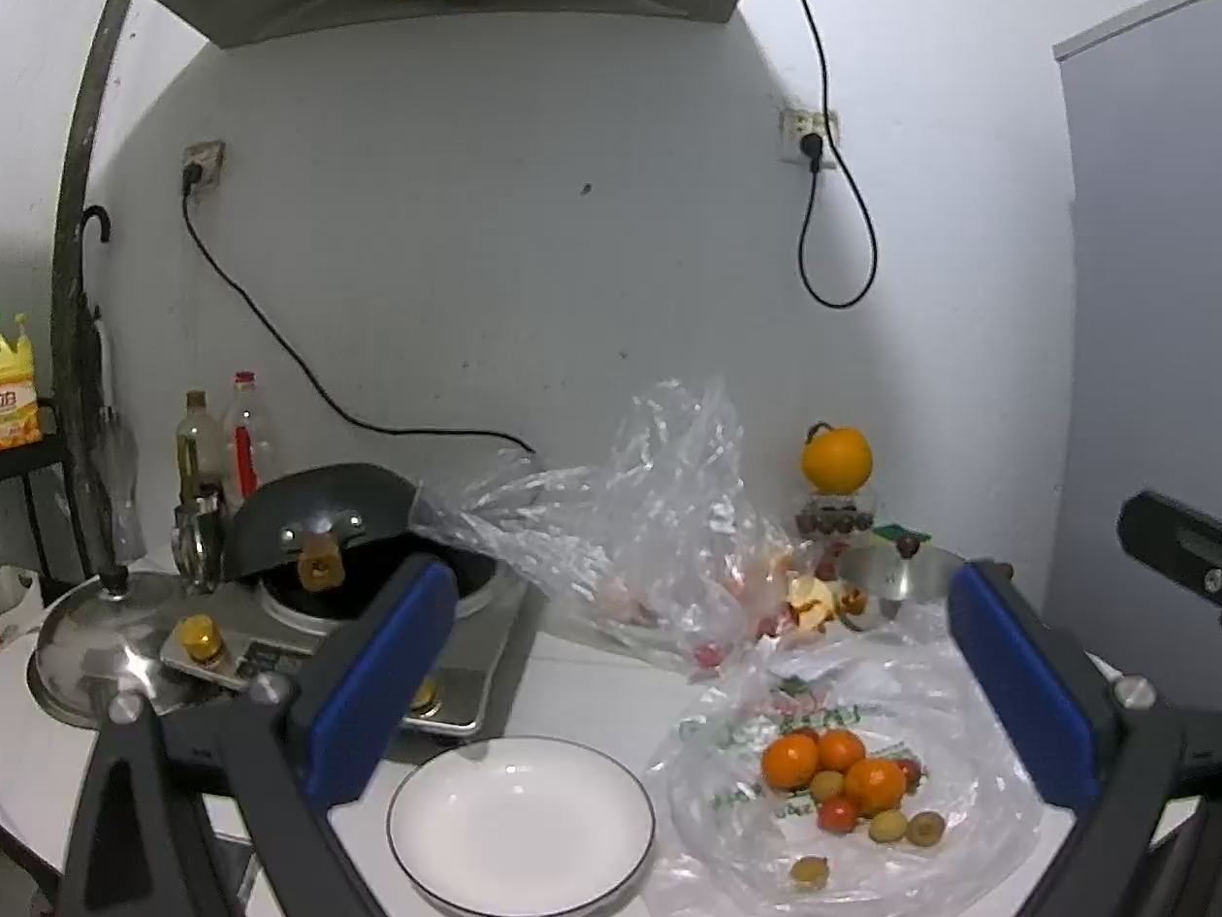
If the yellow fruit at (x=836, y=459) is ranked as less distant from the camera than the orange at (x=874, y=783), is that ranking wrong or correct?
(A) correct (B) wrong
B
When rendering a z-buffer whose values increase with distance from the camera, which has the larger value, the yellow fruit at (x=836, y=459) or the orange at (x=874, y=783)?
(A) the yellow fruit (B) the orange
A
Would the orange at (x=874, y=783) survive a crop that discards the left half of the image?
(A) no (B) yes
B
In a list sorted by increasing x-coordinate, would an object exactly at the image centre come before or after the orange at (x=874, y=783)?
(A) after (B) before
B
